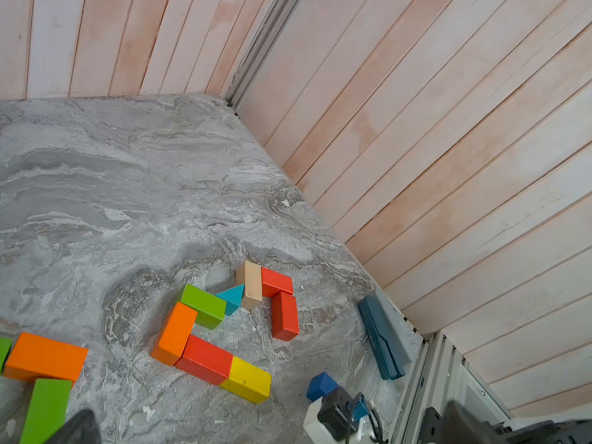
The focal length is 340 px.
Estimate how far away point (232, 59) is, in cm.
78.1
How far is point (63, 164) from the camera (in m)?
0.470
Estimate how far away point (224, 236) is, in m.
0.561
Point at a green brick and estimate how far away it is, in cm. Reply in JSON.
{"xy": [204, 302], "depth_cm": 43.7}
